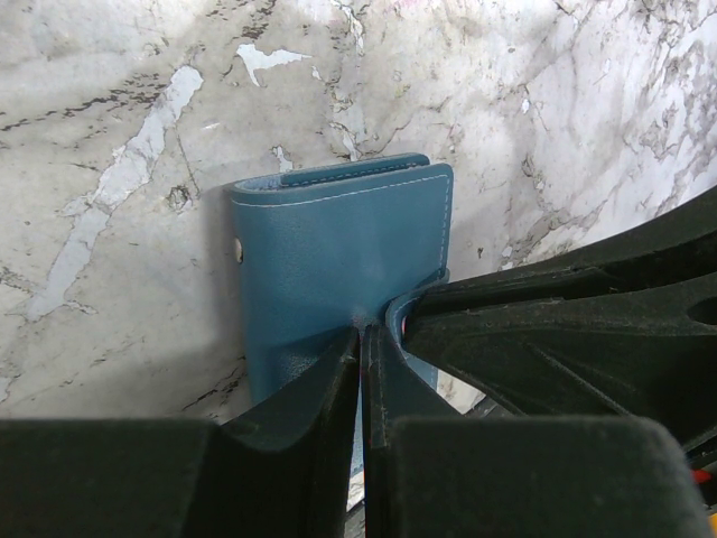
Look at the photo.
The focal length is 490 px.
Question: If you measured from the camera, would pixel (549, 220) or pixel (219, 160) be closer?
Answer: pixel (219, 160)

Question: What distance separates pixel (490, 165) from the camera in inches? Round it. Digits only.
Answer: 8

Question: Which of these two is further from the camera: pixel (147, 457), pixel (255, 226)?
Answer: pixel (255, 226)

